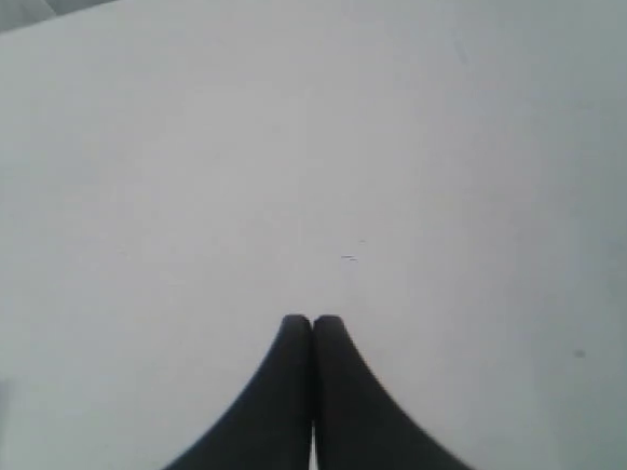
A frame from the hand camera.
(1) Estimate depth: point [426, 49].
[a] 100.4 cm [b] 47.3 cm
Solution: [b]
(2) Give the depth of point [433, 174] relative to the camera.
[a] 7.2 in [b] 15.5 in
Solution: [b]
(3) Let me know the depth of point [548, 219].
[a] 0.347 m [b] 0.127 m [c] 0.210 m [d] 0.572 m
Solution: [a]
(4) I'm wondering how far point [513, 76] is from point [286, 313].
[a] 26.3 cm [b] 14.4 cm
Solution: [a]
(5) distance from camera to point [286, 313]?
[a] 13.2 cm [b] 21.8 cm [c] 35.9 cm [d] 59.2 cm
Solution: [c]
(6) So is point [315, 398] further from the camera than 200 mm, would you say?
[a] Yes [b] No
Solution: [b]
